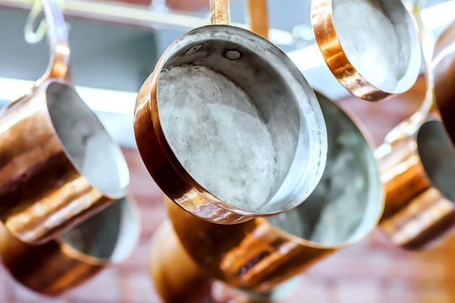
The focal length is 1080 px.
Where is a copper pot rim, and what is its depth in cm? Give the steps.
Location: (176, 161)
Edge pixels: (169, 46), (282, 211)
Span in the image = √((282 − 169)² + (211 − 46)²) = 200 px
Actual span ≈ 17.0 cm
Depth = focal length × actual span / span in the image = 1080 × 17.0 / 200 = 91.8 cm
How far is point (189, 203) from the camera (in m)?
0.930
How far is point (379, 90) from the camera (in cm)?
101.8
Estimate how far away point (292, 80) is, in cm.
101.3
